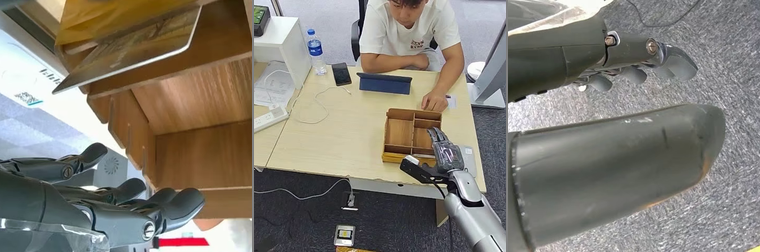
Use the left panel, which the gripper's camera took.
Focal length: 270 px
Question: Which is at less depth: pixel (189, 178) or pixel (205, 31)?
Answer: pixel (205, 31)

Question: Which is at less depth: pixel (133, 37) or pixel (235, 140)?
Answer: pixel (133, 37)

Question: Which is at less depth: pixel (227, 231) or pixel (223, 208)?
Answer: pixel (223, 208)

